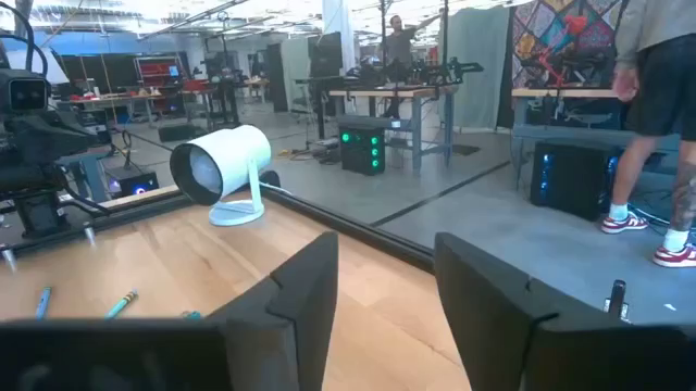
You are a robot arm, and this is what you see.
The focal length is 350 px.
<question>For this image, determine the depth of the spot at [603, 77]. I need it in metres. Roughly is fine. Leave out the unit.</question>
<answer>2.3</answer>
<question>The spot at [606, 255] closer than the spot at [321, 21]?</question>
<answer>Yep.</answer>
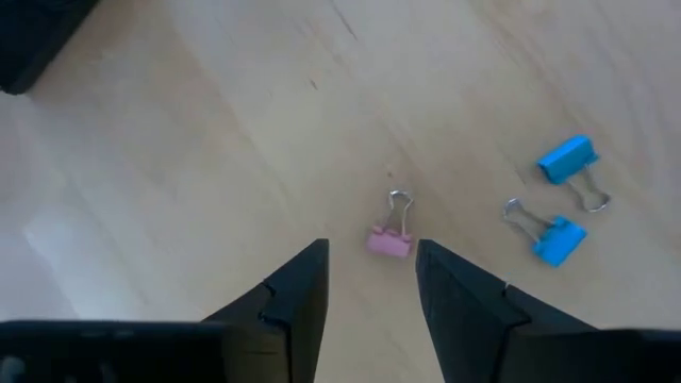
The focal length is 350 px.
<question>The spot at [546, 189] closer than the spot at [213, 140]?</question>
<answer>Yep.</answer>
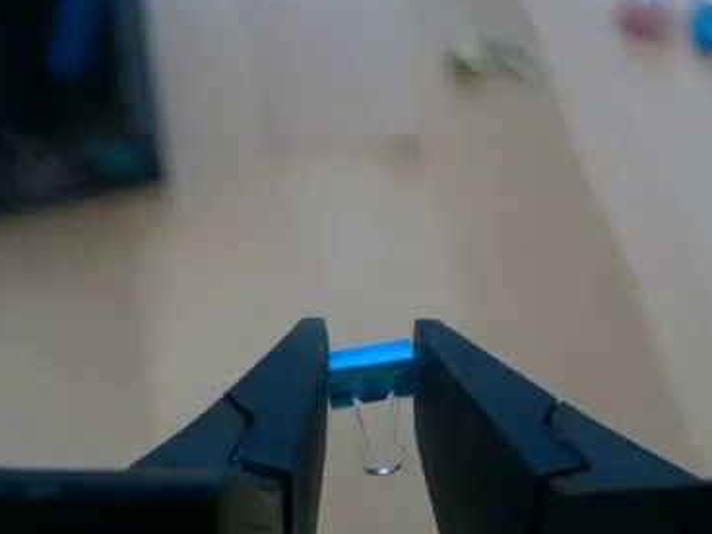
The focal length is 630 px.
<question>The spot at [480, 443] closer than the spot at [540, 247]?</question>
<answer>Yep.</answer>
